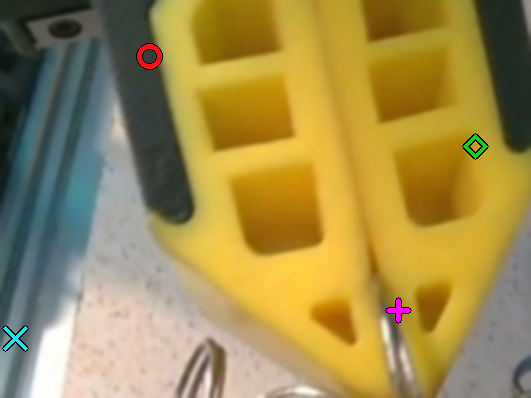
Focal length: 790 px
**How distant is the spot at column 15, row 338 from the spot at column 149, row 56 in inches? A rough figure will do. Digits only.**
14

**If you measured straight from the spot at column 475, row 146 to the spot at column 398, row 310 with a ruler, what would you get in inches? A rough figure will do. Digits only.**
1

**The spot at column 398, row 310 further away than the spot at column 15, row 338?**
no

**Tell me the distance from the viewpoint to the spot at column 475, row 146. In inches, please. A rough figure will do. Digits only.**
4

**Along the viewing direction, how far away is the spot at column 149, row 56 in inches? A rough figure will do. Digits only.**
4

